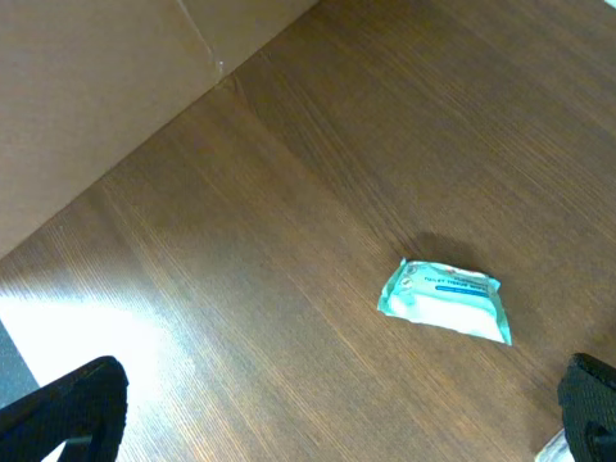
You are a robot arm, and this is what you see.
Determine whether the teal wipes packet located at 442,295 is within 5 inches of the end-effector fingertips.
Nope.

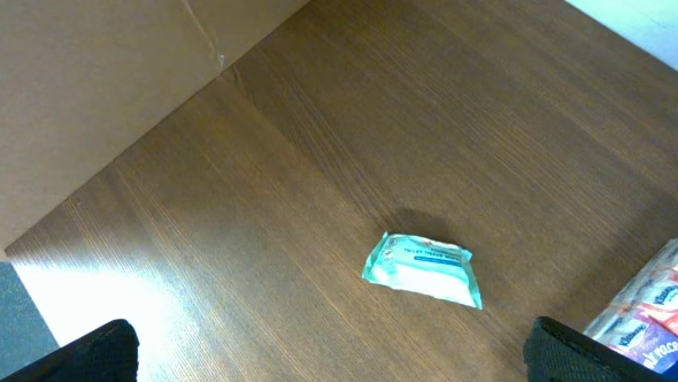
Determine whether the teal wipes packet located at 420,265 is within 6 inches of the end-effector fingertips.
Nope.

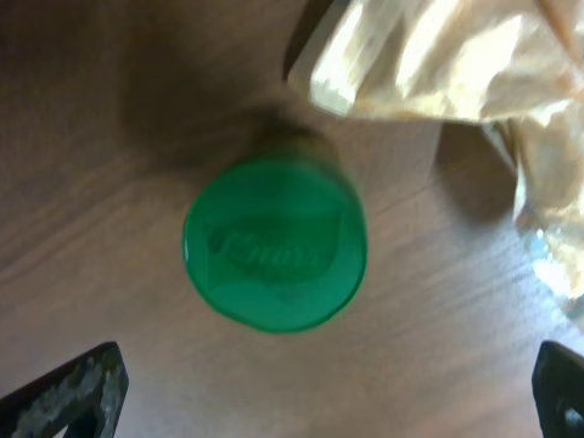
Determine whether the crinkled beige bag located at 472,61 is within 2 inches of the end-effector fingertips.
Nope.

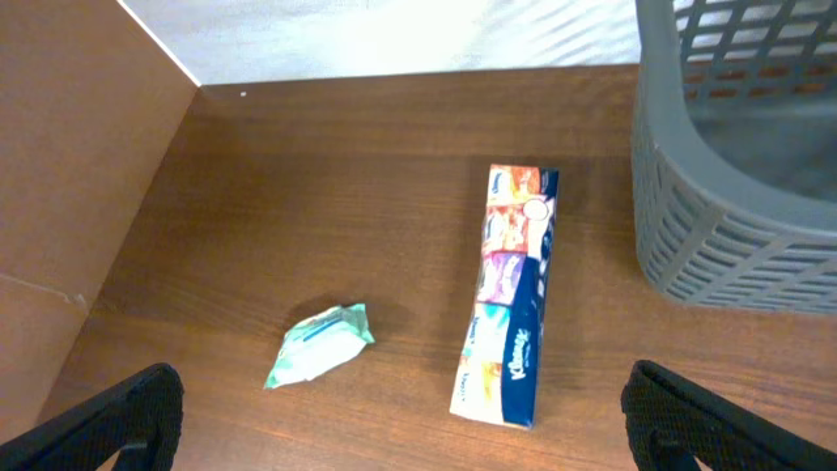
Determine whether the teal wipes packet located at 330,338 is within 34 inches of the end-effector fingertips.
Yep.

